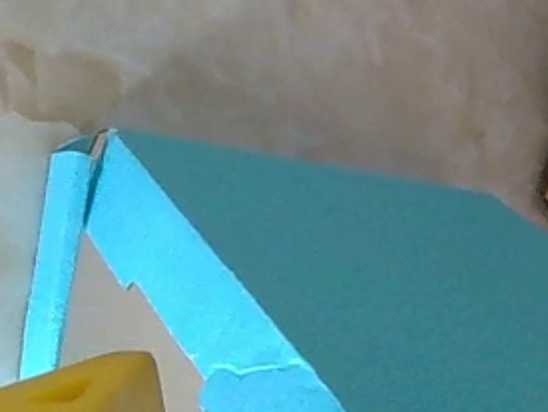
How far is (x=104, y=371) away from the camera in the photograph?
0.089 meters

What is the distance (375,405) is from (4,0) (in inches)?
6.44

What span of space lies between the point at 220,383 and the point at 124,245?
6.3 cm

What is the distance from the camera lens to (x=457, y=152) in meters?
0.381

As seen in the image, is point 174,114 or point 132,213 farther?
point 174,114

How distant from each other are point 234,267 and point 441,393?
0.176 ft

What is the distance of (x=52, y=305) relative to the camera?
24.5 centimetres

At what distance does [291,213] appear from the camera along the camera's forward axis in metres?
0.229

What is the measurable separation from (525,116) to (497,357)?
250mm

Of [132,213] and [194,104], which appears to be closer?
[132,213]

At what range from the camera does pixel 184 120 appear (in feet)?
0.919

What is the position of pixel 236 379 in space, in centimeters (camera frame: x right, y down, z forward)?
(-0.7, 3.5, 16.9)

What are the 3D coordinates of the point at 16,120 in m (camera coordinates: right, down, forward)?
(-0.076, -0.026, 0.243)

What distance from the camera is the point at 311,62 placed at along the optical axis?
12.48 inches

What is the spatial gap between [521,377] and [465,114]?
21.2cm

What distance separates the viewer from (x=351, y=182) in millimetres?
280

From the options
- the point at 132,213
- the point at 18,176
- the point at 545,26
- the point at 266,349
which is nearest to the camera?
the point at 266,349

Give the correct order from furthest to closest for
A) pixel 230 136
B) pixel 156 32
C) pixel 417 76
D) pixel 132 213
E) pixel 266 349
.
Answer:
pixel 417 76 > pixel 230 136 > pixel 156 32 > pixel 132 213 > pixel 266 349

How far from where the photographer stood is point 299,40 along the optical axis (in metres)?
0.312

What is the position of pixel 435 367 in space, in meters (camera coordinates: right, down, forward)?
(0.037, 0.037, 0.182)

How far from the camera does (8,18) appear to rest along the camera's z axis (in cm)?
23.9

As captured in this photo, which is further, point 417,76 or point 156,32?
point 417,76
